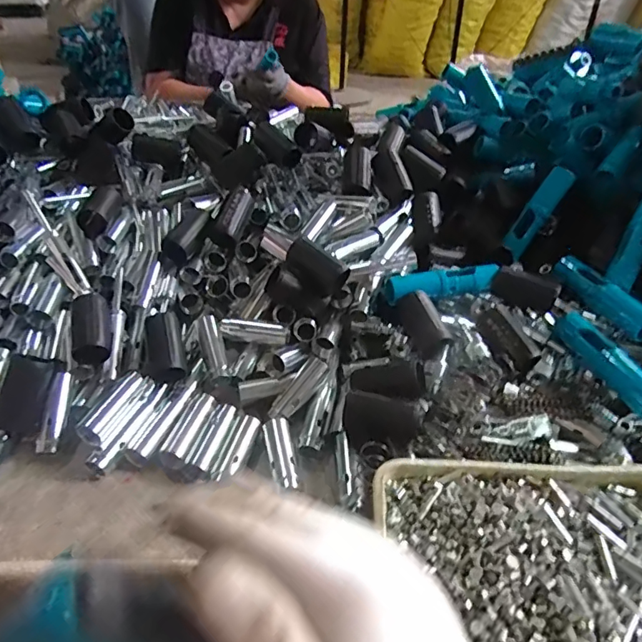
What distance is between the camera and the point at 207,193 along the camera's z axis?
629 mm

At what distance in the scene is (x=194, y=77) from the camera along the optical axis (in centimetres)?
132.3

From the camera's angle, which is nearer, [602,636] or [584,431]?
[602,636]

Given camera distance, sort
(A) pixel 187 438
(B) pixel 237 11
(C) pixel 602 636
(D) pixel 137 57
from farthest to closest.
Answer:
(D) pixel 137 57
(B) pixel 237 11
(A) pixel 187 438
(C) pixel 602 636

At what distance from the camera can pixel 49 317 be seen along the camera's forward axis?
49.6 centimetres

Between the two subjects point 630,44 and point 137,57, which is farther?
point 137,57

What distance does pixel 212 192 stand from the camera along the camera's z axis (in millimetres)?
628

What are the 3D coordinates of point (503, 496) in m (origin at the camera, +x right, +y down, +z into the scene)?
(0.119, 0.115, 0.327)

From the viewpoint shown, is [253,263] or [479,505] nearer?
[479,505]

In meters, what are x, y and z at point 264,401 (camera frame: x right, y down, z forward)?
(-0.054, 0.077, 0.475)

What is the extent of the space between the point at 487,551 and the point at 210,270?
0.393 meters

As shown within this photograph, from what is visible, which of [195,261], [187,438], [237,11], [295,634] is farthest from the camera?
[237,11]

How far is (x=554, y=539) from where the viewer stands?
307 millimetres

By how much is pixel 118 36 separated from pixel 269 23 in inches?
46.01

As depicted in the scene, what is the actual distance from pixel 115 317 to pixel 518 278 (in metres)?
0.412

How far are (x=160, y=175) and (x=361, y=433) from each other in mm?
433

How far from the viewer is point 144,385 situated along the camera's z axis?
0.462 metres

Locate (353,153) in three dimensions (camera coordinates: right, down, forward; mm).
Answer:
(40, -206, 612)

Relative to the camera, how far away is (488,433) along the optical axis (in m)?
0.425

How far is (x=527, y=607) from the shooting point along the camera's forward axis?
0.925 ft

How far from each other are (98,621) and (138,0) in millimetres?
1805

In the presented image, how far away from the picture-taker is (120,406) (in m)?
0.433

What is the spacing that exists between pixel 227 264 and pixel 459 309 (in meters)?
0.265
